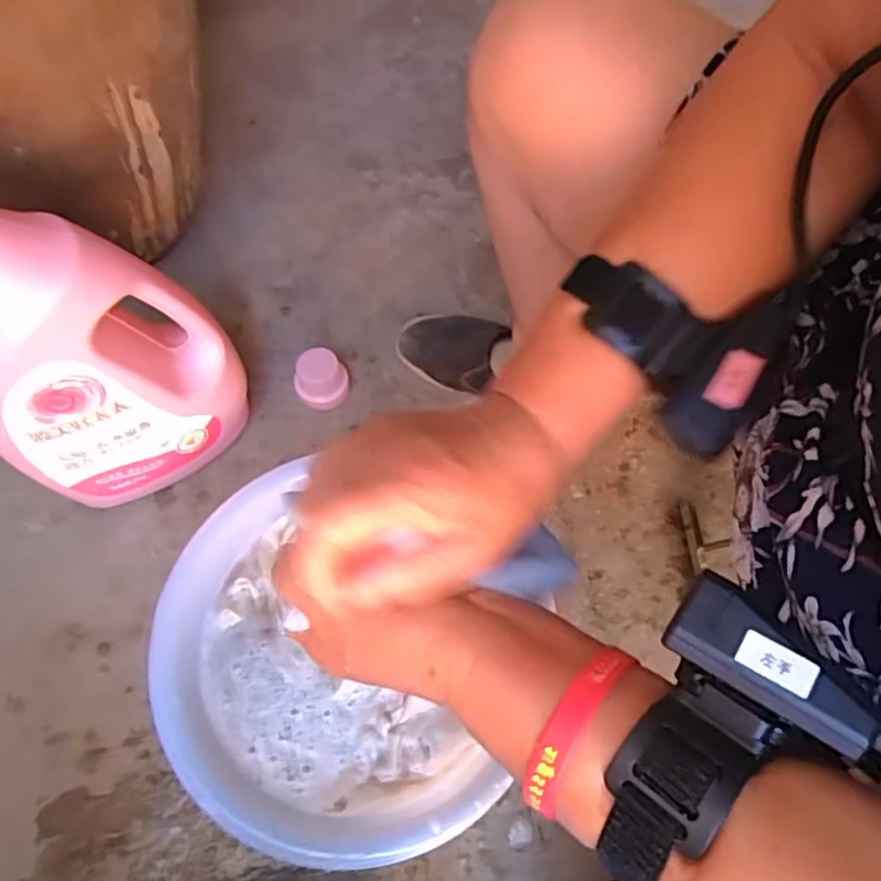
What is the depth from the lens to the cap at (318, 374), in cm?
74.7
